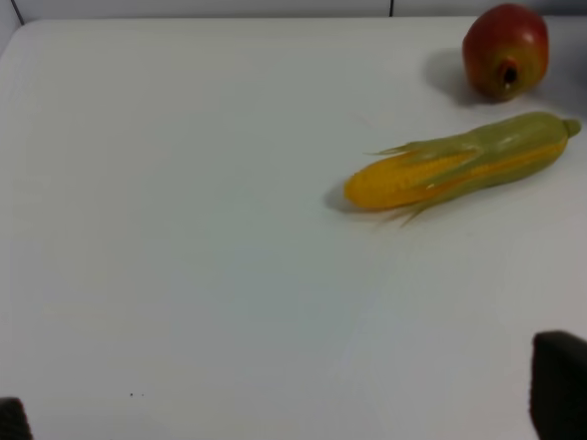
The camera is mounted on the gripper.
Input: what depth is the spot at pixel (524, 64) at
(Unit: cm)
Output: 46.9
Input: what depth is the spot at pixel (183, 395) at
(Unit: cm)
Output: 34.9
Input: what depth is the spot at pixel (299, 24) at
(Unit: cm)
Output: 60.5
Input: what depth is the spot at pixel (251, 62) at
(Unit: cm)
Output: 56.6
